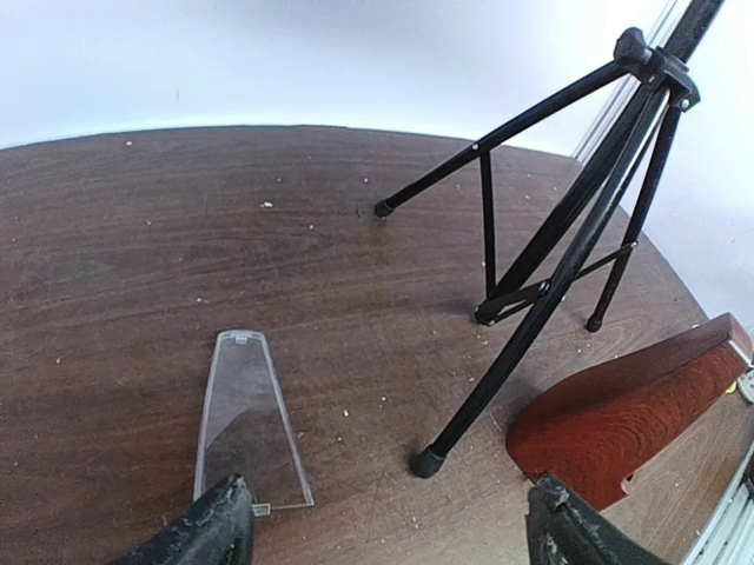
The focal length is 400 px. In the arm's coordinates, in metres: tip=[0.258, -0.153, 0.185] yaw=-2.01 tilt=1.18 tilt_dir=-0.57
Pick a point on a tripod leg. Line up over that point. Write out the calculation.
Tripod leg: pixel (672, 120)
Where the gripper would land: (307, 549)
Offset right in the image ≈ 0.171 m
Offset up in the image ≈ 0.204 m
Image right, in the arm's axes = (cos(yaw), sin(yaw)) = (cos(-2.01), sin(-2.01)) = (-0.425, -0.905)
Image up, in the arm's axes = (-sin(yaw), cos(yaw)) = (0.905, -0.425)
Move = offset right × image right + offset up × image up = 0.171 × (-0.425, -0.905) + 0.204 × (0.905, -0.425) = (0.112, -0.241) m
New position = tip + move = (0.258, -0.153) + (0.112, -0.241) = (0.370, -0.394) m
Distance to move = √(0.112² + (-0.241)²) = 0.266 m
Lined up already (within 0.02 m)? 0.266 ≥ 0.02, so no
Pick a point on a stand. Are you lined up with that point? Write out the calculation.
Stand: pixel (666, 93)
Where the gripper would land: (307, 549)
Offset right in the image ≈ 0.136 m
Offset up in the image ≈ 0.182 m
Image right, in the arm's axes = (cos(yaw), sin(yaw)) = (cos(-2.01), sin(-2.01)) = (-0.425, -0.905)
Image up, in the arm's axes = (-sin(yaw), cos(yaw)) = (0.905, -0.425)
Move = offset right × image right + offset up × image up = 0.136 × (-0.425, -0.905) + 0.182 × (0.905, -0.425) = (0.107, -0.200) m
New position = tip + move = (0.258, -0.153) + (0.107, -0.200) = (0.365, -0.353) m
Distance to move = √(0.107² + (-0.200)²) = 0.227 m
Lined up (within 0.02 m)? 0.227 ≥ 0.02, so no
